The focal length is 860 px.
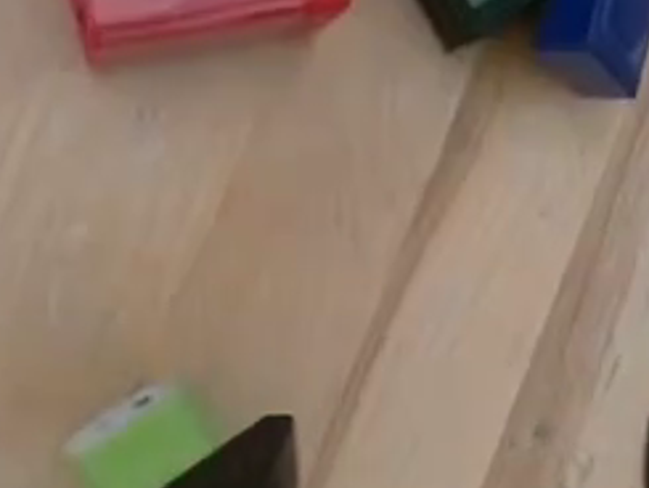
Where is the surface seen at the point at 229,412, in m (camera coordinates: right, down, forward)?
(-0.022, 0.040, 0.202)

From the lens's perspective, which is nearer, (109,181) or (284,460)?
(284,460)

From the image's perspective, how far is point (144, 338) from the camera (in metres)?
0.196

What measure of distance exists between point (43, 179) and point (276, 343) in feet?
0.209

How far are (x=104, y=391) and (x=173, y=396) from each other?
2.7 centimetres

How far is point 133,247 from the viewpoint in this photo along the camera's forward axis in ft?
0.643

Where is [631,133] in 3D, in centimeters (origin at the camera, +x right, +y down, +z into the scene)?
(8.6, -3.1, 23.7)

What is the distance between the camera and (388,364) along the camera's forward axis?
214mm

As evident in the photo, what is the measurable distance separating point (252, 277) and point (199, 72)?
0.048 m

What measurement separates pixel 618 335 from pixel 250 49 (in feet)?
0.415

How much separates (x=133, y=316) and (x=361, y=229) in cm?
5.8

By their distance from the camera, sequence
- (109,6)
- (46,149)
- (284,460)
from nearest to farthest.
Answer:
1. (284,460)
2. (109,6)
3. (46,149)

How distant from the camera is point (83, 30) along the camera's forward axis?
177 millimetres

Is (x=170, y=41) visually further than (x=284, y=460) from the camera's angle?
Yes

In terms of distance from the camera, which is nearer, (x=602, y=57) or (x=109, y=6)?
(x=109, y=6)

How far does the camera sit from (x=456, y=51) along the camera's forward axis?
221 millimetres

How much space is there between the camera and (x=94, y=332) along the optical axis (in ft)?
0.634

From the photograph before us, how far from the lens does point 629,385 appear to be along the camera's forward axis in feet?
0.778

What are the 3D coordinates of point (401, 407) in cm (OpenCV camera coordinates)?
(2.0, 4.2, 21.6)

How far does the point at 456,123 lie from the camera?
0.221 m

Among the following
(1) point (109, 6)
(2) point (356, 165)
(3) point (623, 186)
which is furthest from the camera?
(3) point (623, 186)

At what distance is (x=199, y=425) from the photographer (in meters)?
0.176

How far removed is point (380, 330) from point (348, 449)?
0.031 m
